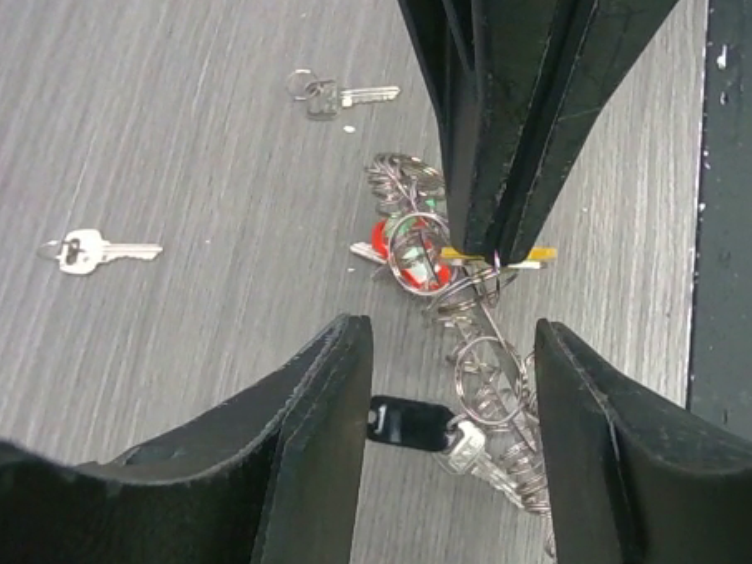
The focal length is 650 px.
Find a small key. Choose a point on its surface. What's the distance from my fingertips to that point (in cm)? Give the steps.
Where the fingertips would meet: pixel (451, 332), depth ≈ 14.9 cm
Small key: pixel (87, 249), depth ≈ 33.9 cm
Ahead = object depth - fingertip depth = 33.9 - 14.9 = 19.0 cm
Right of the fingertips ≈ -19.5 cm
Down from the fingertips ≈ -2.0 cm
Distance = sqrt(ahead^2 + right^2 + down^2) = sqrt(19.0^2 + (-19.5)^2 + (-2.0)^2) = 27.3 cm
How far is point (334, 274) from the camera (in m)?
0.33
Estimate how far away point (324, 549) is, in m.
0.10
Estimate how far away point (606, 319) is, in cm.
32.0
